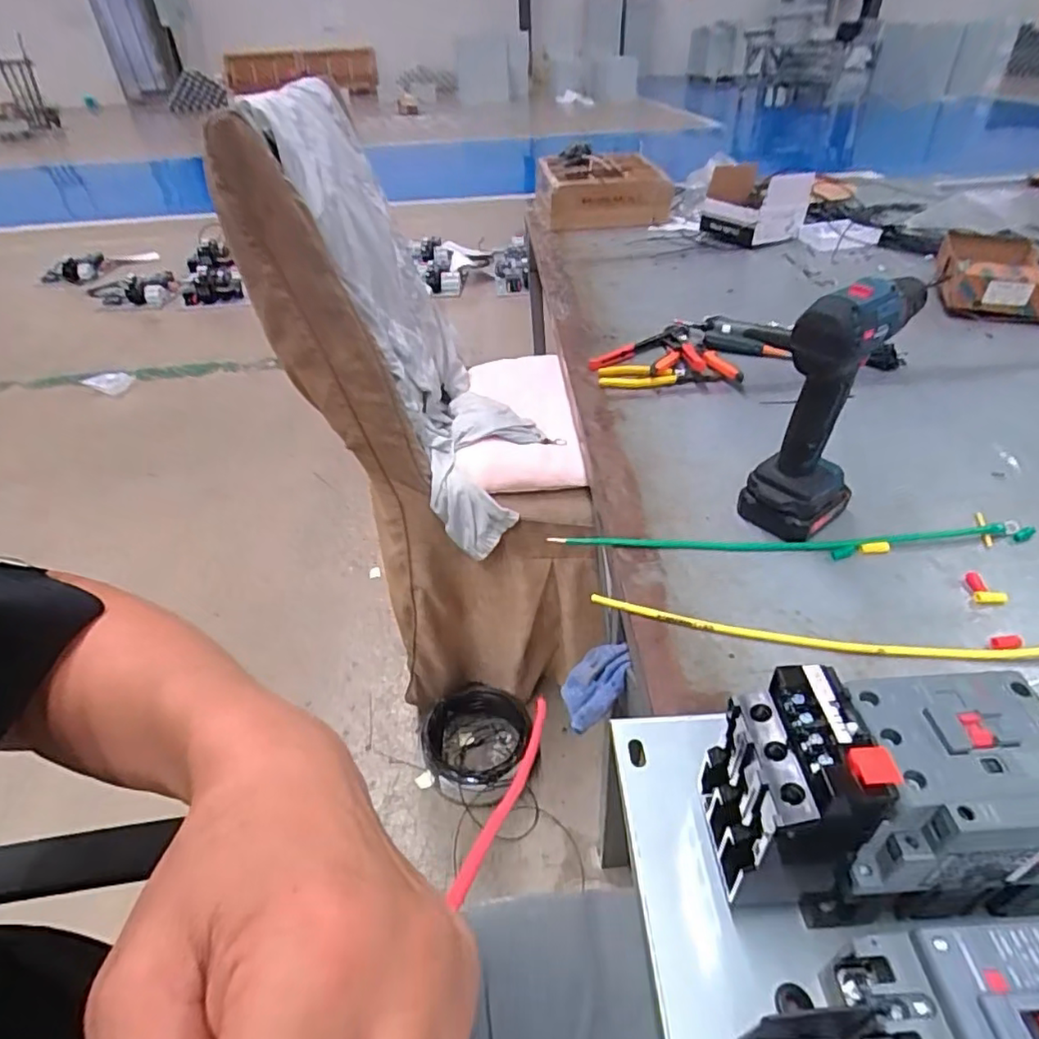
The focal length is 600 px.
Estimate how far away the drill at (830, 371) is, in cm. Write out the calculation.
Endpoints: (872, 277), (772, 536)
Physical span ≈ 25.0 cm
Apparent span = √((872 - 772)² + (536 - 277)²) = 278 px
Depth = focal length · physical span / apparent span = 600 · 25.0 / 278 = 54.0 cm
